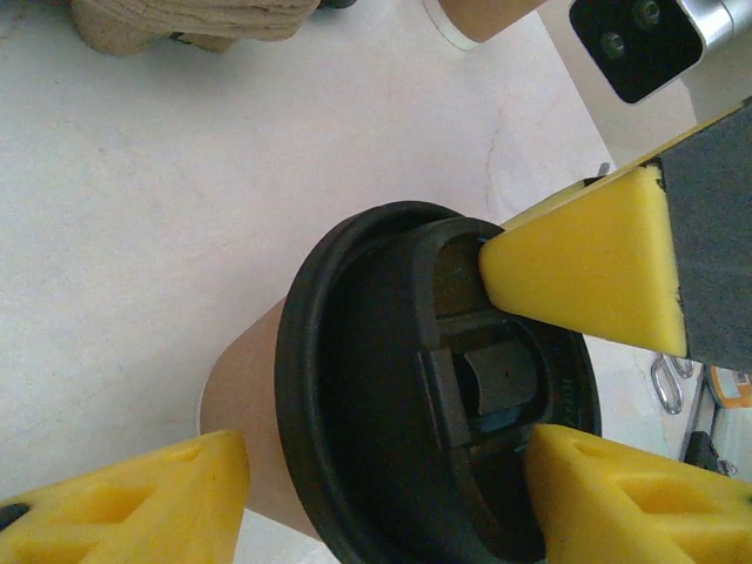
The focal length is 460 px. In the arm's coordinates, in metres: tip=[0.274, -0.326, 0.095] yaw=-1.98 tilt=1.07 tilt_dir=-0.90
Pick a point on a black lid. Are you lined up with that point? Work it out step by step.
Black lid: pixel (414, 387)
Where the gripper would land if lowered straight down: (384, 453)
Gap right in the picture: about -0.011 m (measured parallel to the ground, though from here the point appears right of the landing spot)
Gap up in the picture: about 0.008 m
Picture right, in the arm's axes = (cos(yaw), sin(yaw)) = (cos(-1.98), sin(-1.98)) = (-0.398, -0.917)
Picture up, in the arm's axes = (-sin(yaw), cos(yaw)) = (0.917, -0.398)
Move = gap right * picture right + gap up * picture up = -0.011 * (-0.398, -0.917) + 0.008 * (0.917, -0.398) = (0.012, 0.007) m
Goal = tip + move = (0.274, -0.326) + (0.012, 0.007) = (0.286, -0.319) m
Length of the move = sqrt(0.012^2 + 0.007^2) = 0.014 m
Lined up (within 0.02 m)? 0.014 < 0.02, so yes
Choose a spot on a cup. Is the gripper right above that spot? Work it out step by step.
Cup: pixel (468, 22)
Where the gripper would land if lowered straight down: (384, 453)
Gap right in the picture: about 0.131 m
Gap up in the picture: about 0.305 m
Picture right, in the arm's axes = (cos(yaw), sin(yaw)) = (cos(-1.98), sin(-1.98)) = (-0.398, -0.917)
Picture up, in the arm's axes = (-sin(yaw), cos(yaw)) = (0.917, -0.398)
Move = gap right * picture right + gap up * picture up = 0.131 * (-0.398, -0.917) + 0.305 * (0.917, -0.398) = (0.228, -0.242) m
Goal = tip + move = (0.274, -0.326) + (0.228, -0.242) = (0.502, -0.568) m
Length of the move = sqrt(0.228^2 + (-0.242)^2) = 0.332 m
Lined up (within 0.02 m)? 0.332 >= 0.02, so no
